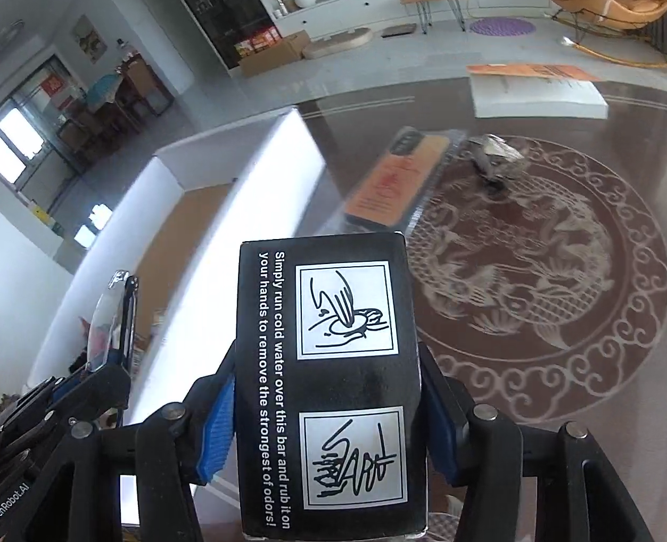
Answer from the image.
Prompt: Pixel (526, 200) and pixel (125, 102): which of them is farther from the lens?
A. pixel (526, 200) B. pixel (125, 102)
Response: B

Prompt: From this vantage point, how far off is the black carton seen at (329, 377)?
A. 5.8cm B. 9.5cm C. 15.5cm
Response: B

Prompt: How far back from the lens is pixel (182, 175)?
A. 53.2cm B. 98.6cm
Response: A

Prompt: I want to know how far pixel (526, 204) is from the camera.
A. 56.8cm B. 7.4cm C. 28.8cm D. 14.6cm
Response: C

Prompt: Find the distance between pixel (583, 280) and the camera.
A. 22.5cm B. 10.5cm
Response: A

